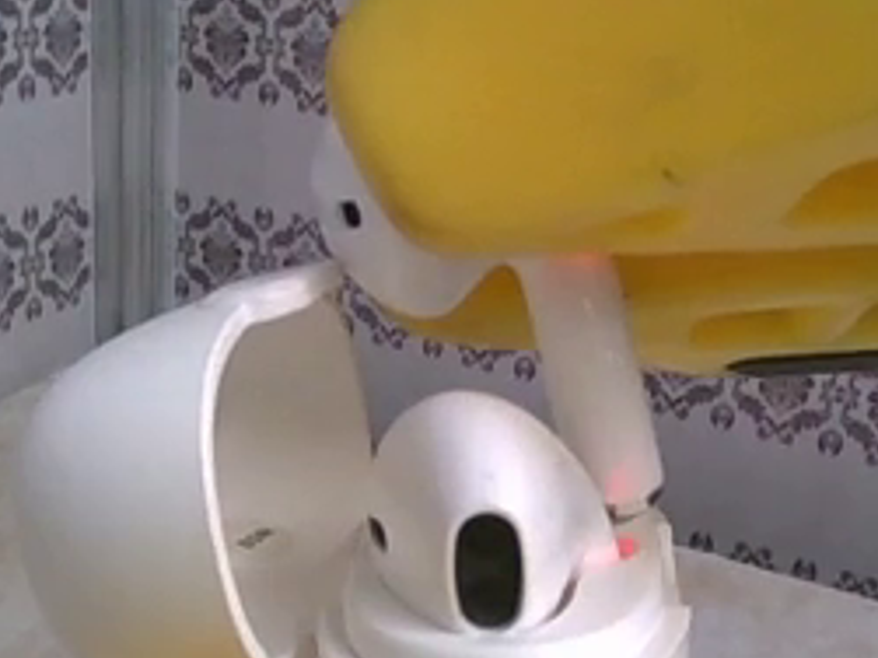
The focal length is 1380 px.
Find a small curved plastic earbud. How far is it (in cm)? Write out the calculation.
Position in the image: (487, 523)
Endpoints: (389, 429), (564, 605)
Apparent size = sqrt((564 - 389)**2 + (605 - 429)**2) = 248 px
Actual size ~ 1.4 cm
Distance from the camera = focal length * actual size / apparent size = 1380 * 1.4 / 248 = 7.8 cm
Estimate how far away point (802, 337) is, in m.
0.108
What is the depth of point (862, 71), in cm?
6.5
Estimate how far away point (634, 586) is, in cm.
7.5
